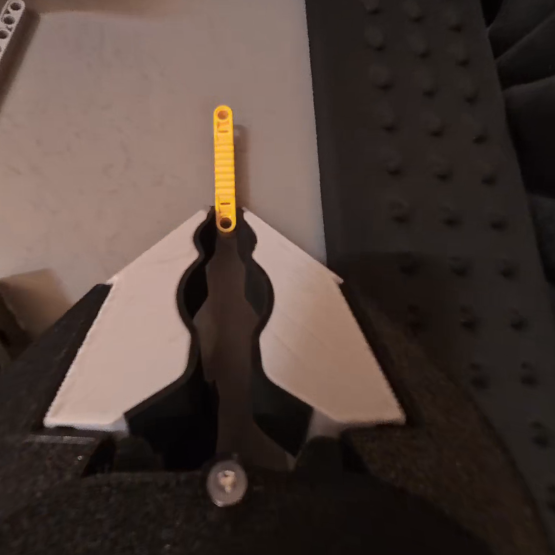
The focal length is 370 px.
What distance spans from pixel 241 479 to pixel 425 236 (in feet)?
0.435

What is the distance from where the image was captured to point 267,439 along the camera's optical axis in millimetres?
146

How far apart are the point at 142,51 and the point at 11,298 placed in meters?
0.125

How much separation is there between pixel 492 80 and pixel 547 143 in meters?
0.043

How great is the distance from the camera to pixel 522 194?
7.09 inches

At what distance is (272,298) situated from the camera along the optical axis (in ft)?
0.303

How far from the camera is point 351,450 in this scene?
0.065 metres

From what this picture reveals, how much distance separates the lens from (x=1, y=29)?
133 mm

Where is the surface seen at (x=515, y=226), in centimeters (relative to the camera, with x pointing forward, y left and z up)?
(17.5, -10.3, 2.4)

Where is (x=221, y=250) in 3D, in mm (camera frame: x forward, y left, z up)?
(153, 25, 12)

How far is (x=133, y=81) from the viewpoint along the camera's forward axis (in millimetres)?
155

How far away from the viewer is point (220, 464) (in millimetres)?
57

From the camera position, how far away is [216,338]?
5.78 inches

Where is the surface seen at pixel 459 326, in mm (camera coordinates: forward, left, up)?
(157, -70, -18)

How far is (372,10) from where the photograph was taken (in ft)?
0.581
